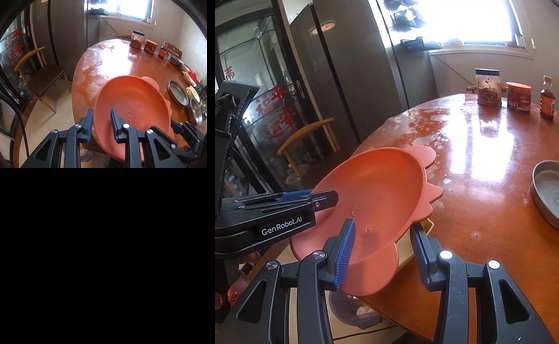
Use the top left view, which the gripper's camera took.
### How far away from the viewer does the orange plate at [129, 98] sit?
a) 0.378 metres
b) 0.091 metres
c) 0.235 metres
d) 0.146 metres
d

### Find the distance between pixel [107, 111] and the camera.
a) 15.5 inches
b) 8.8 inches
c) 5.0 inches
c

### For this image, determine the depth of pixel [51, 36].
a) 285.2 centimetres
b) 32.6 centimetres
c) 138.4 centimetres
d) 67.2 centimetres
d

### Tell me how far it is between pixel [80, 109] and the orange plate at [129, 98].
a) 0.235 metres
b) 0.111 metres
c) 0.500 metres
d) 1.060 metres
b

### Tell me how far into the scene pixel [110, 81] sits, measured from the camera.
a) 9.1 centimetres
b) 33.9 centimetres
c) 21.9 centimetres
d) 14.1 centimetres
d

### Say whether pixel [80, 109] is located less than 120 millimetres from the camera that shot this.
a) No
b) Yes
a

